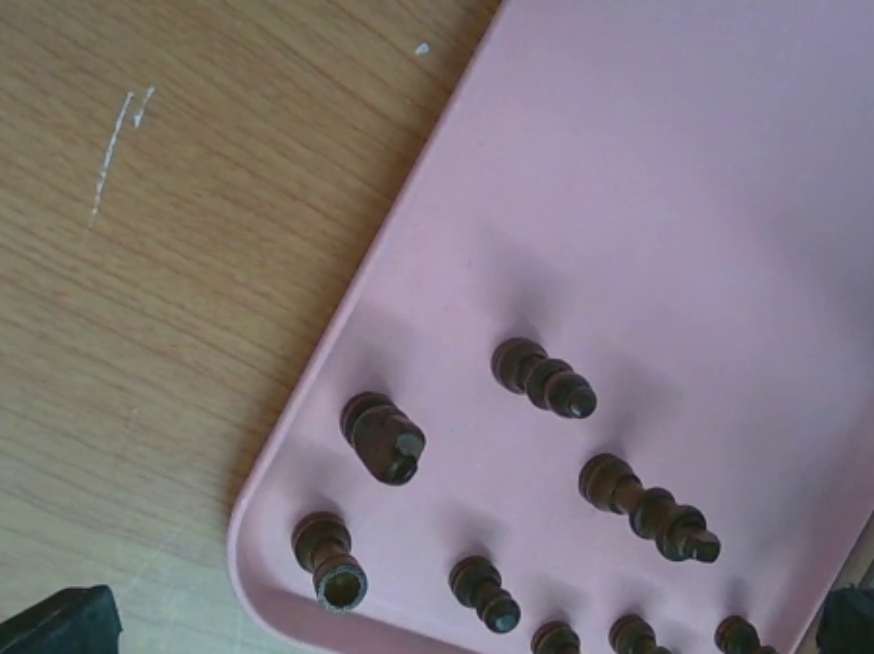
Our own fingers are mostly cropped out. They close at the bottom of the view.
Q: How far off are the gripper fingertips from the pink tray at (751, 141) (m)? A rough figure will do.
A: ~0.21 metres
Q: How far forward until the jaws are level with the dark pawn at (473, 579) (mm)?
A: ~112 millimetres
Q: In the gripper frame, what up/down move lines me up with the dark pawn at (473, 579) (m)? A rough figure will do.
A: down by 0.09 metres
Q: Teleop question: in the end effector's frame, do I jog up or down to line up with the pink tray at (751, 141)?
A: up
